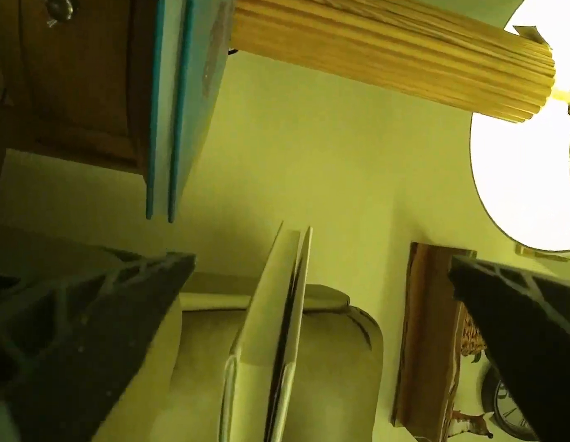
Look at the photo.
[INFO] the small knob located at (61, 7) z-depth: 22.3 cm
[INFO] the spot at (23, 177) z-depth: 113.5 cm
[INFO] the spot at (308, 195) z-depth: 130.6 cm
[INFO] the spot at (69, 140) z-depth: 34.2 cm
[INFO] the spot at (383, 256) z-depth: 135.4 cm
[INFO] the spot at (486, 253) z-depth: 141.8 cm
